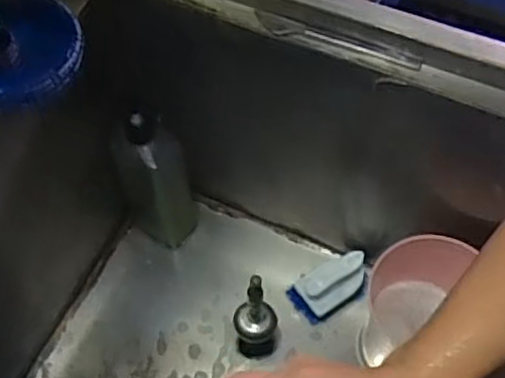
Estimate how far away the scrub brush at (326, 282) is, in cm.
87.6
